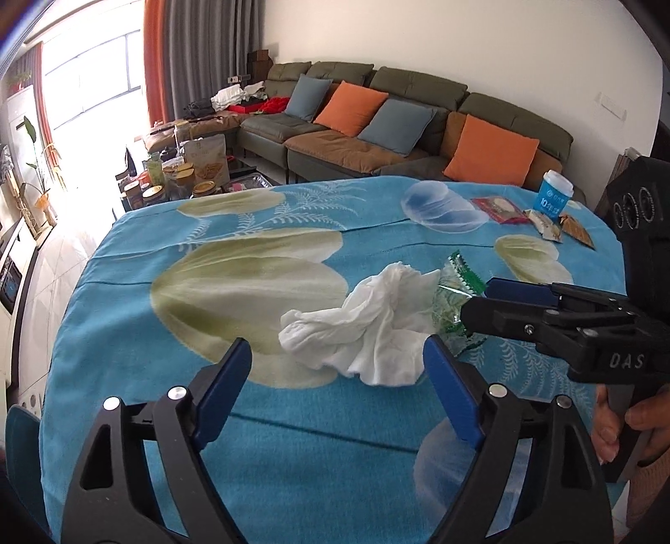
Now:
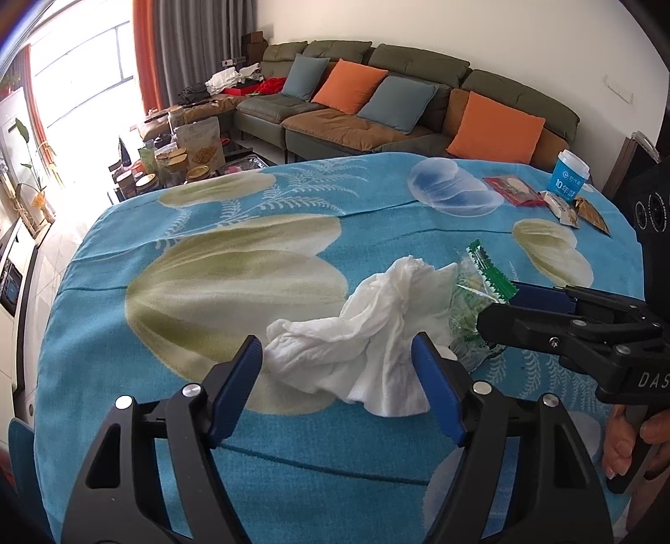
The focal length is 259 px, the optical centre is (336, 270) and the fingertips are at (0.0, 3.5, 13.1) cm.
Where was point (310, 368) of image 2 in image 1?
[317, 347]
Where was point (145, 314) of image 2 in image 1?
[171, 304]
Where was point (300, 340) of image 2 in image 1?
[310, 325]
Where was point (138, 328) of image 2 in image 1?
[165, 316]
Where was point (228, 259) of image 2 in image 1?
[246, 263]
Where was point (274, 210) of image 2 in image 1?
[285, 224]
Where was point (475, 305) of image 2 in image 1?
[454, 302]
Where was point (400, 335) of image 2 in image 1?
[389, 323]
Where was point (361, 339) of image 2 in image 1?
[359, 327]
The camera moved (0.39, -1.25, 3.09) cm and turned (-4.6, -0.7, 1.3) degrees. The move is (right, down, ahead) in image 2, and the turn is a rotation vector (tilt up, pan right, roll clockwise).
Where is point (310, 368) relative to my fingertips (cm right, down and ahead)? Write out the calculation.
Same point in image 1: (317, 347)
Lens distortion: small
Without the rotation = (317, 347) rotated by (4.6, 0.7, -1.3) degrees = (322, 325)
Shift in y = 325 - 368 = -43 px
Pixels from centre = 325 - 270 = 55 px
Depth = (focal length · move down - pixels from centre · move ahead) / shift = (259 · (-1.25) - 55 · 3.09) / (-43) = (-323.75 - 169.95) / (-43) = -493.7 / (-43) = 11.5 cm
Right of the camera ≈ -1.2 cm
Down from the camera ≈ 4.6 cm
Offset = (right, down, depth) - fingertips = (-1.2, 4.6, 11.5) - (0.0, 3.5, 13.1) = (-1.2, 1.1, -1.6) cm
Between the fingers? yes
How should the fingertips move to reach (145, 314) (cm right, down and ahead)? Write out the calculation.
Same point in image 1: (171, 304)
Lens distortion: too large to triangulate
Depth ≈ 12.2 cm
Right of the camera ≈ -11.5 cm
Down from the camera ≈ 2.7 cm
Offset = (right, down, depth) - fingertips = (-11.5, 2.7, 12.2) - (0.0, 3.5, 13.1) = (-11.5, -0.8, -0.9) cm
Between the fingers? no
